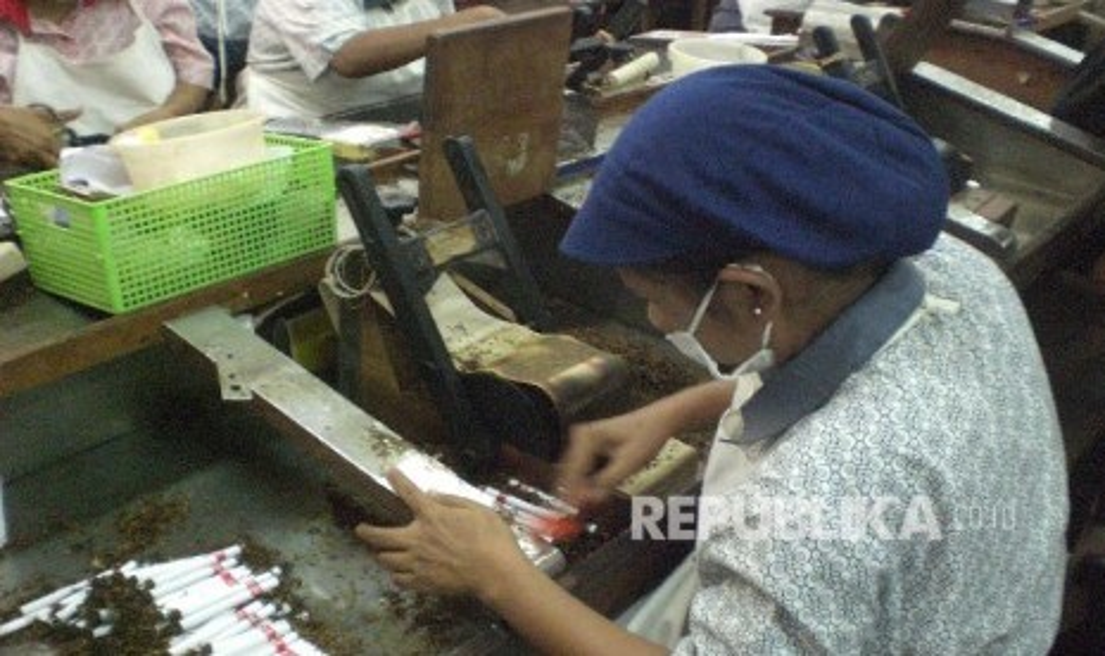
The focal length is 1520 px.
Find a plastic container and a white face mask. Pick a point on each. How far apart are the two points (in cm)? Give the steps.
Plastic container: at (191, 148), depth ~ 146.5 cm
White face mask: at (706, 360), depth ~ 131.5 cm
Difference in the image plane ~ 52.3 cm
Depth difference = 146.5 - 131.5 = 15.0 cm
Straight-line distance = sqrt(difference in the image plane**2 + depth difference**2) = sqrt(52.3**2 + 15.0**2) = 54.4 cm
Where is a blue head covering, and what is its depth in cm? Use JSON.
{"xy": [761, 177], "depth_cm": 110.8}
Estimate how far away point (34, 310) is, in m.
1.51
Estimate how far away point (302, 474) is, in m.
1.56
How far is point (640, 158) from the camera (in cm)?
114.0
